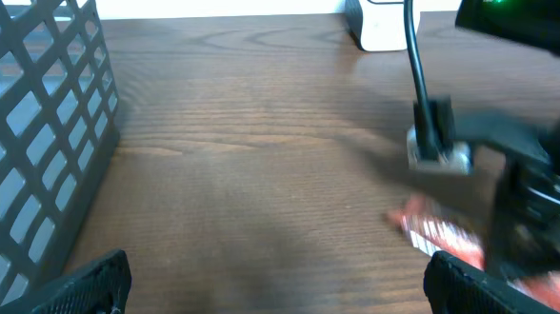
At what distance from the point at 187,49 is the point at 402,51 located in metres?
0.326

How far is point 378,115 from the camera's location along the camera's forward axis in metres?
0.363

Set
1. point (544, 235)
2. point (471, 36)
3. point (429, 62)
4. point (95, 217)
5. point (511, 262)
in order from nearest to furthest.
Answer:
point (544, 235) → point (511, 262) → point (95, 217) → point (429, 62) → point (471, 36)

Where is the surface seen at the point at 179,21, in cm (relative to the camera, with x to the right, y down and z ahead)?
(-17.0, -23.0, 52.1)

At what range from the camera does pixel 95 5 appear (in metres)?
0.230

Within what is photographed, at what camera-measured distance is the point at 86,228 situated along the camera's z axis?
24.5 cm

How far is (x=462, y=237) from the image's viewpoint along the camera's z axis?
25.3 centimetres

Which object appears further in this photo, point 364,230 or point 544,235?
point 364,230

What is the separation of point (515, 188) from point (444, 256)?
12.0 cm

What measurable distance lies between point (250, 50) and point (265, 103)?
13.1cm

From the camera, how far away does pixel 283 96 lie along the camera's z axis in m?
0.381

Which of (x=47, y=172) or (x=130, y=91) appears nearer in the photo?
(x=47, y=172)

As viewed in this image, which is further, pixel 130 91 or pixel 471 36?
pixel 471 36

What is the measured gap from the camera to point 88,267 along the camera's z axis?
0.079 meters

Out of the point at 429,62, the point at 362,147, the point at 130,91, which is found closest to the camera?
the point at 362,147

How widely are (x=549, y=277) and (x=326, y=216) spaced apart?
0.148 m

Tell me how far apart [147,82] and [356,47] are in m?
0.311

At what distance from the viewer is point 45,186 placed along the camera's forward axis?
18.4cm

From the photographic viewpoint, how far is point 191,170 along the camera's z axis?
0.960 feet

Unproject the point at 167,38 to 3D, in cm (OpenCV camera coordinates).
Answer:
(-17.6, -18.5, 47.8)

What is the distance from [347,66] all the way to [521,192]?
0.310 m

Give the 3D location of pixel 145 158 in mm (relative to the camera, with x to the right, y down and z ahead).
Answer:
(-132, 1, 301)

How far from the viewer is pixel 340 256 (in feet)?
0.785
